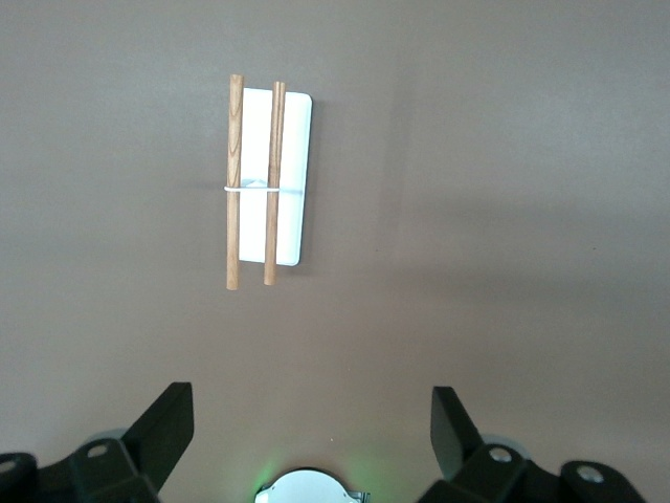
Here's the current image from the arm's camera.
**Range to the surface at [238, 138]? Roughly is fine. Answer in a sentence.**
The estimated depth of the surface at [238, 138] from the camera is 44 centimetres.

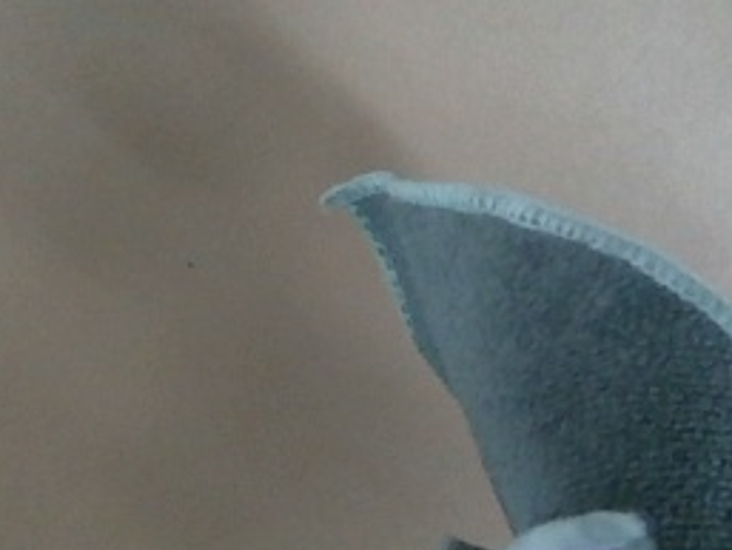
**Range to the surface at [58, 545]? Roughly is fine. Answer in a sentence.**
The estimated depth of the surface at [58, 545] from the camera is 52 centimetres.

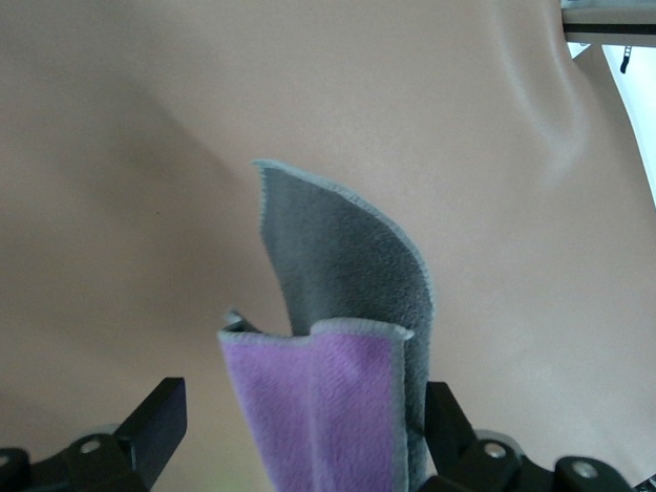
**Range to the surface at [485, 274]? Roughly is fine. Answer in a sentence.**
The estimated depth of the surface at [485, 274] from the camera is 57 centimetres.

